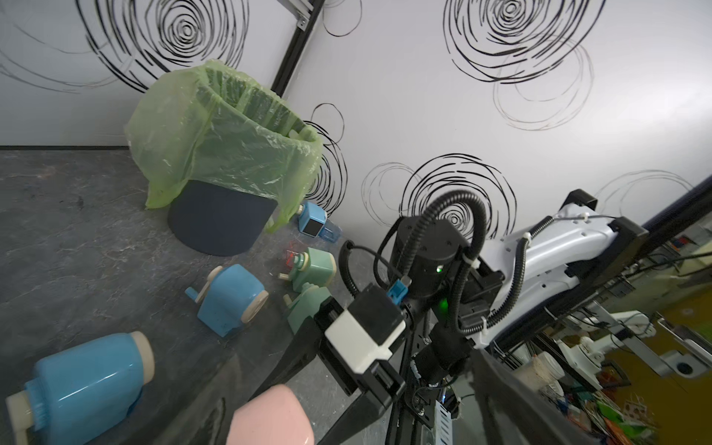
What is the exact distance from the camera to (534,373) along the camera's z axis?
2.280 ft

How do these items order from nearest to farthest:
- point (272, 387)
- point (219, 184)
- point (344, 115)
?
point (272, 387)
point (219, 184)
point (344, 115)

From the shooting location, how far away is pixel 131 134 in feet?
1.084

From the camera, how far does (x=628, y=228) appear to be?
0.316 meters

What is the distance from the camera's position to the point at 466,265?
24.0 cm

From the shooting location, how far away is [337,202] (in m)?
0.847

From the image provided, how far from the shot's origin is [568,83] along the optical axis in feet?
1.892

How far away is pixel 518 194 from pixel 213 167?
0.711 m

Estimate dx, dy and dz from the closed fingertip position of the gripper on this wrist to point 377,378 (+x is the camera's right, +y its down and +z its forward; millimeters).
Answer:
(20, 71, 115)

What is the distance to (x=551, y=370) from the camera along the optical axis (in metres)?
0.682

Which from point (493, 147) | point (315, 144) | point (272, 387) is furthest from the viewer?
point (493, 147)

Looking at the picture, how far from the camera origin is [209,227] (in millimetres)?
405

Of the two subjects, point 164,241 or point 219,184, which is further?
point 164,241

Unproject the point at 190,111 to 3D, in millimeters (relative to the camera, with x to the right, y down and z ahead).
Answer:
(-211, -138, 322)

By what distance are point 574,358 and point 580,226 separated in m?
1.154

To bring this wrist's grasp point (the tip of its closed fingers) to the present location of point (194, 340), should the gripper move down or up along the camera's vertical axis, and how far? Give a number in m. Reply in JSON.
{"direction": "down", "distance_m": 0.095}

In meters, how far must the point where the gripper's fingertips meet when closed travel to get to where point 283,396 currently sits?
0.134

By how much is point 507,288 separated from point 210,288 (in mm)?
385

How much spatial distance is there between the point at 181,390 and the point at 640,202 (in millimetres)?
957

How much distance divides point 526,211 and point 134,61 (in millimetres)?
934

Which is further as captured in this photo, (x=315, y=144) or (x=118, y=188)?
(x=118, y=188)

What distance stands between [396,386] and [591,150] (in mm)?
718

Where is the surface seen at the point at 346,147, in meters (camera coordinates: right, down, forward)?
(-0.023, -0.229, 0.788)

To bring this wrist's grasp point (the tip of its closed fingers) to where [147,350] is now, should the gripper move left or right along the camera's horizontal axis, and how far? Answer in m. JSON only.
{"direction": "left", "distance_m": 0.194}

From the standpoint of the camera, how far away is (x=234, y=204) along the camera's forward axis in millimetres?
380

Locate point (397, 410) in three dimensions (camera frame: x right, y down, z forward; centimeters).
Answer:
(7.8, 31.0, 44.3)

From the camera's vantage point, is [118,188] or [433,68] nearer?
[118,188]
